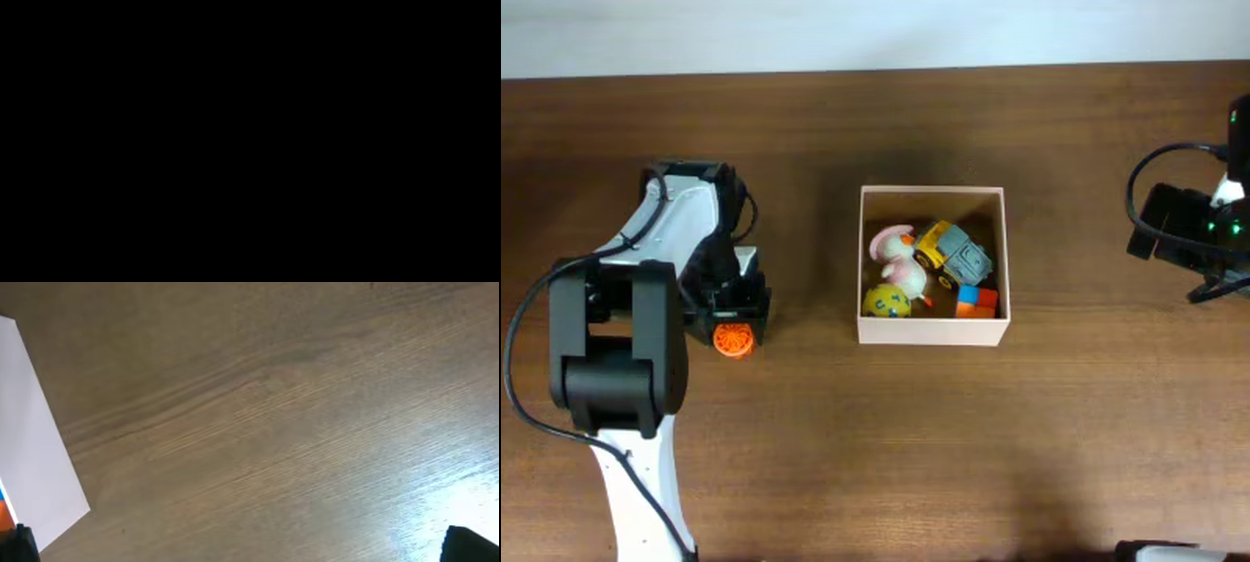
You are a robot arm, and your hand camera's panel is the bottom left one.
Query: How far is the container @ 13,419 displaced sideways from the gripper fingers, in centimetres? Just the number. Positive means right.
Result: -16.4
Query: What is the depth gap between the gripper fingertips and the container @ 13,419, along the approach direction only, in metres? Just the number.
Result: 0.193
